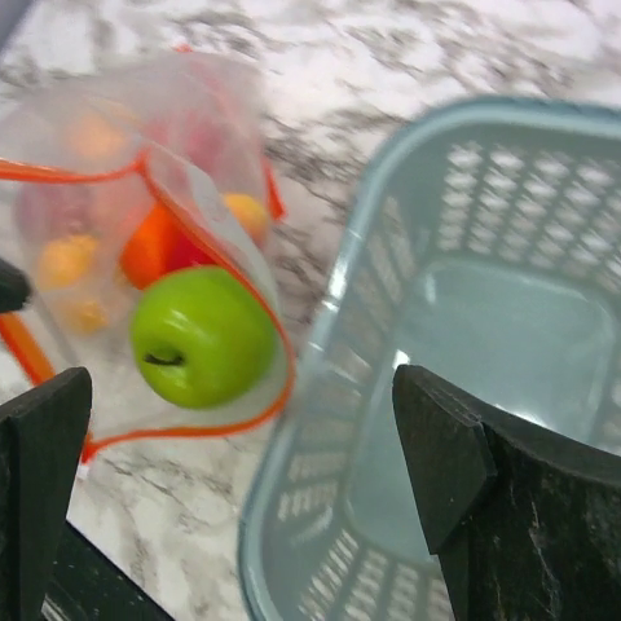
lateral correction for the teal lattice basket at [575, 220] - Right: 19.7 cm.
left or right from the gripper to the green toy apple at [202, 335] - Left.
jaw tips to the green toy apple at [202, 335] forward along the approach axis - 7.3 cm.
